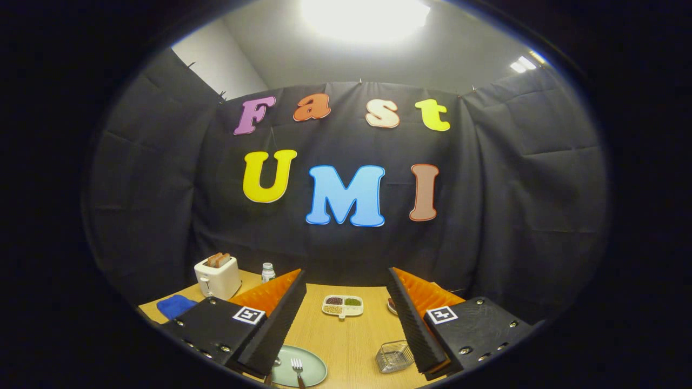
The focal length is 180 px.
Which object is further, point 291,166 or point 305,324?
point 291,166

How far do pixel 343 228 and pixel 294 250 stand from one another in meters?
0.25

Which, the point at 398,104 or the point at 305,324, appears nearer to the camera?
the point at 305,324

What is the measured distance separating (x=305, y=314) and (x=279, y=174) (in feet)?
2.21

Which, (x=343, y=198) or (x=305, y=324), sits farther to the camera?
(x=343, y=198)

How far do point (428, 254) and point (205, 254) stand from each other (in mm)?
1242

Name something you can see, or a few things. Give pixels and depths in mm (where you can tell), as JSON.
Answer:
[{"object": "blue cloth", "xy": [175, 306]}, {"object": "white divided dish", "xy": [343, 306], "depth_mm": 562}, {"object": "small bottle", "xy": [267, 272], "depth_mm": 560}, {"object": "pale green plate", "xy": [313, 363]}, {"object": "small dish", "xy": [391, 306]}, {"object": "spoon", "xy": [277, 362]}]

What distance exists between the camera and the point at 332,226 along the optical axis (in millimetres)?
740

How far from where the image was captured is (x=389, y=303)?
0.56 metres

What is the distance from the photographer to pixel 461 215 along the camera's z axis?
2.290 ft

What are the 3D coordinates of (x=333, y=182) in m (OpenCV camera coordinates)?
(-0.070, -0.090, 0.738)

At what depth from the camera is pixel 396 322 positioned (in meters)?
0.44

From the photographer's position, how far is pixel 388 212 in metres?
0.73

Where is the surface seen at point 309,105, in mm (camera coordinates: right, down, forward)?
(-204, -549, 747)

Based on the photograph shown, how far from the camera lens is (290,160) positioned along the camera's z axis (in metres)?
0.75

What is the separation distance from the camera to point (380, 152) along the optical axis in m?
0.73

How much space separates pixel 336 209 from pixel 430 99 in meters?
0.81

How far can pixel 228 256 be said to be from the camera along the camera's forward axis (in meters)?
0.59
